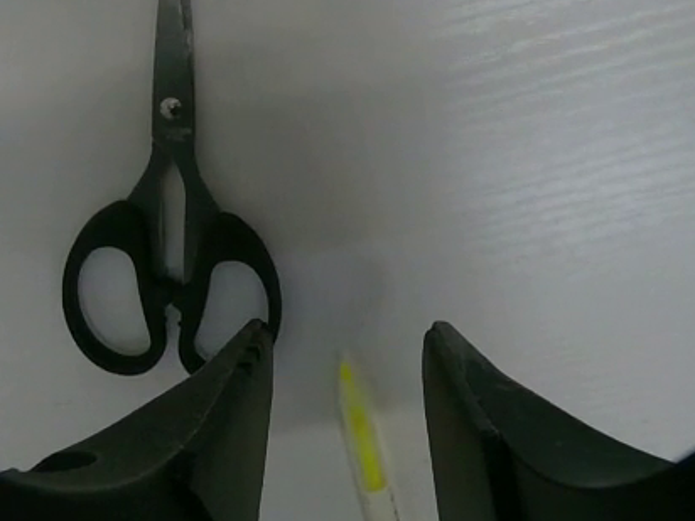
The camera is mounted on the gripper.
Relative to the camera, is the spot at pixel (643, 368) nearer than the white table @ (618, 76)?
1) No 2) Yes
1)

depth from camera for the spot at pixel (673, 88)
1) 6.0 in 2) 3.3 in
1)

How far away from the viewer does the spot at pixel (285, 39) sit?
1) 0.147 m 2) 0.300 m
1)

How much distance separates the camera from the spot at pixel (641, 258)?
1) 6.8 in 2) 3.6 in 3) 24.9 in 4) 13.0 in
1)

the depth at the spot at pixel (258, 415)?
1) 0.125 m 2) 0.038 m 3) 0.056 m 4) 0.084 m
1)

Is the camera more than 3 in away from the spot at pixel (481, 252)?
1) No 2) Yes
2)

